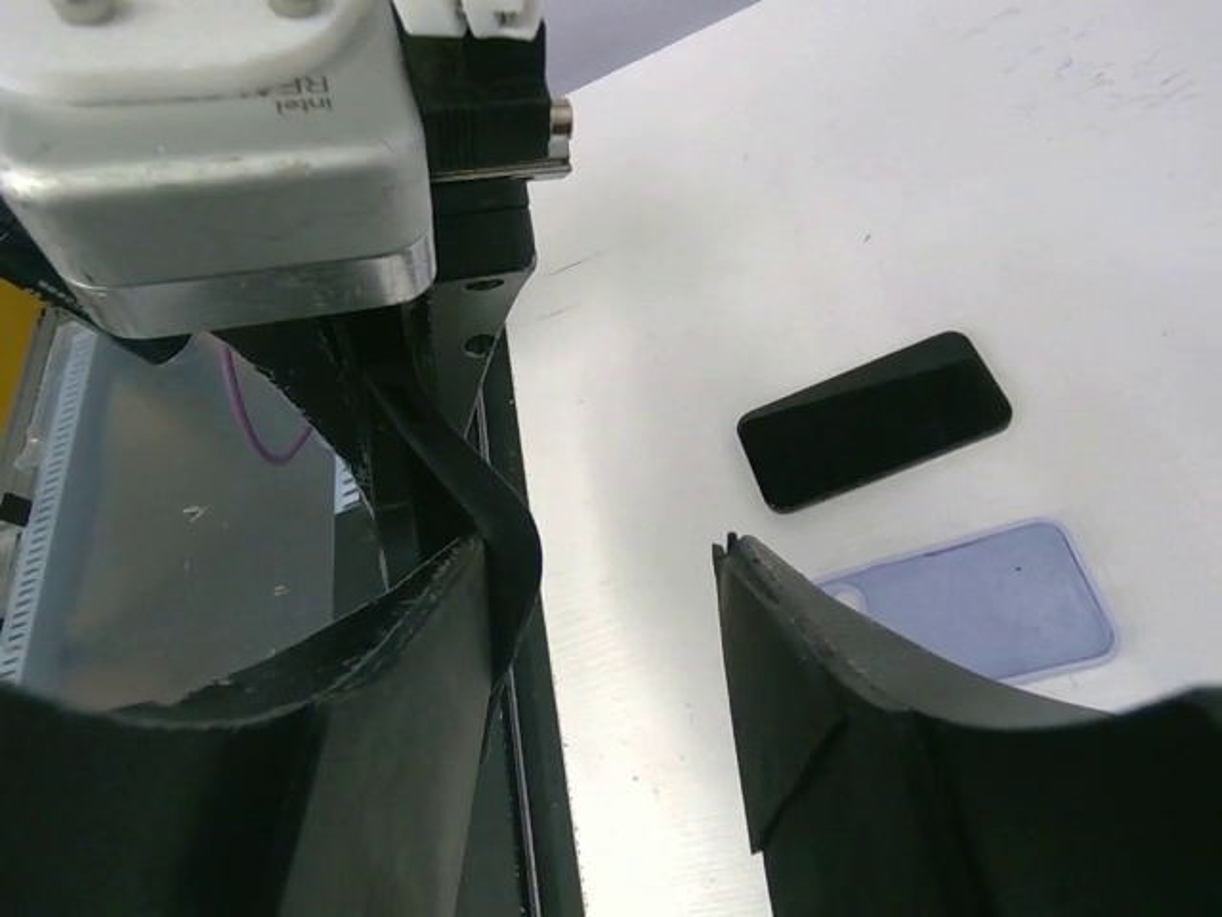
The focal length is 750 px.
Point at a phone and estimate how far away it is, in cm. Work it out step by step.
Position in the image: (927, 400)
Edges: (753, 468), (991, 374)
Size in pixels = √((991 - 753)² + (468 - 374)²) = 256 px
True size ≈ 14.5 cm
Distance from the camera = focal length × true size / size in pixels = 750 × 14.5 / 256 = 42.5 cm
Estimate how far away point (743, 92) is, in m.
0.593
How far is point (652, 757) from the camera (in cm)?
41.0
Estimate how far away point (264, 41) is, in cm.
7.5
